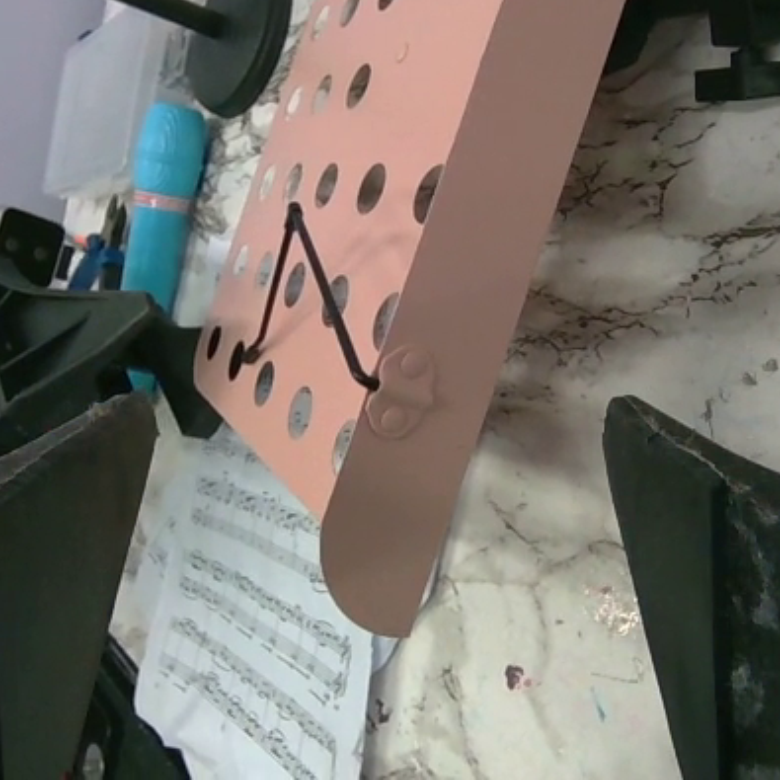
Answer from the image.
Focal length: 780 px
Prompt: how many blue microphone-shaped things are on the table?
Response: There is one.

Prompt: Could you estimate how far the blue toy microphone at (166, 158) is from the camera in centimeters?
Response: 51

Prompt: How far do the fingertips need to slide left or right to match up with the blue toy microphone at (166, 158) in centimeters?
Response: left by 15

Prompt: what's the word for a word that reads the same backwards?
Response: It's called a palindrome.

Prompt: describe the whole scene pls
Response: A pink panel with round holes and a bent black wire on it stands over a marble-patterned surface, with printed sheet music partly under it. A blue microphone-shaped object and a clear plastic box are in the background at upper left. Dark gripper fingers show at the left and right edges.

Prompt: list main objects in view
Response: pink perforated stand, sheet music, blue microphone-shaped object, clear plastic box, black gripper parts

